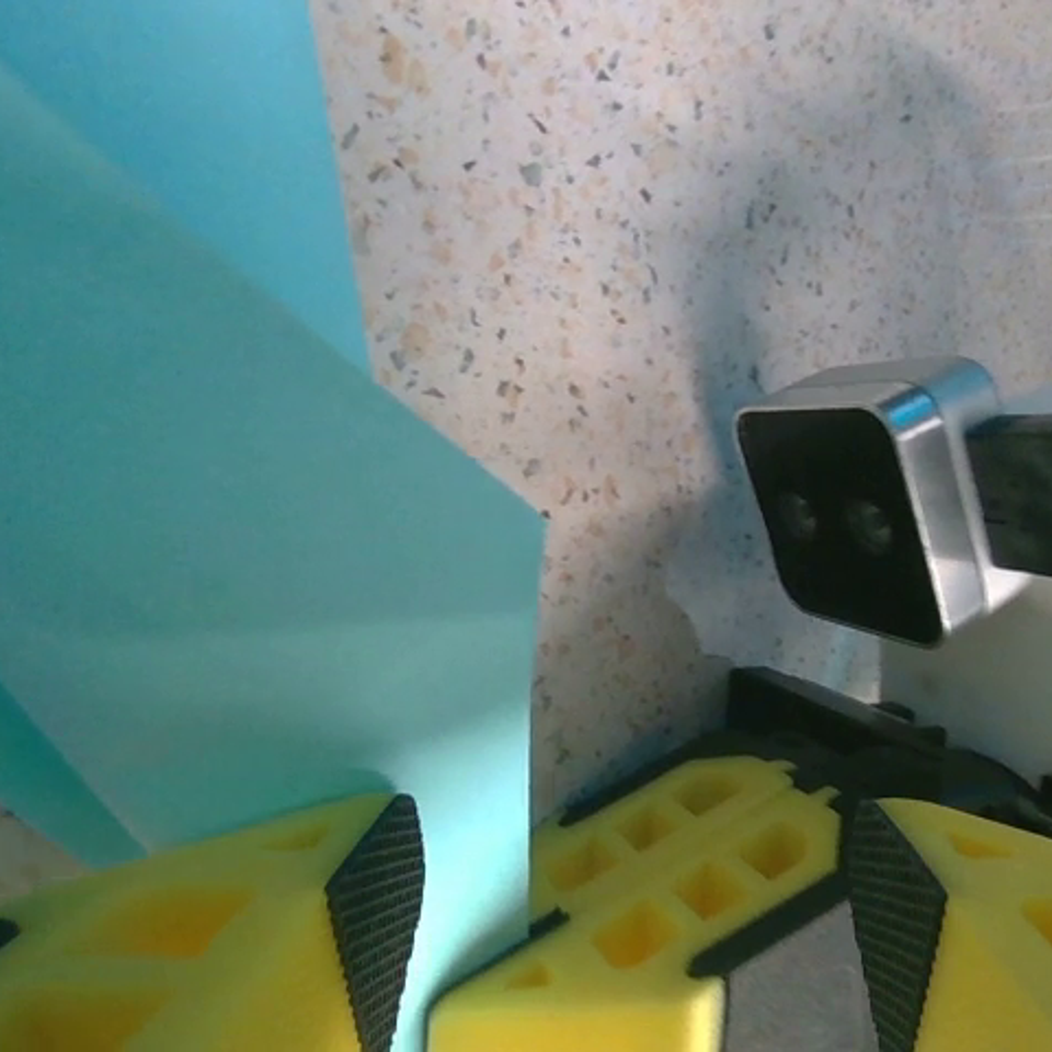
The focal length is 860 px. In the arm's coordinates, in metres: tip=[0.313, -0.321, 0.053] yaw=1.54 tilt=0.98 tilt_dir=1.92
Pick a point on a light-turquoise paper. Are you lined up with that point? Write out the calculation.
Light-turquoise paper: pixel (242, 612)
Going straight down, the gripper lands at: (484, 779)
Gap right in the image ≈ -0.026 m
Gap up in the image ≈ 0.026 m
Image right, in the arm's axes = (cos(yaw), sin(yaw)) = (cos(1.54), sin(1.54)) = (0.031, 1.000)
Image up, in the arm's axes = (-sin(yaw), cos(yaw)) = (-1.000, 0.031)
Move = gap right × image right + gap up × image up = -0.026 × (0.031, 1.000) + 0.026 × (-1.000, 0.031) = (-0.027, -0.025) m
New position = tip + move = (0.313, -0.321) + (-0.027, -0.025) = (0.286, -0.346) m
Distance to move = √((-0.027)² + (-0.025)²) = 0.037 m
Lined up (within 0.02 m)? 0.037 ≥ 0.02, so no
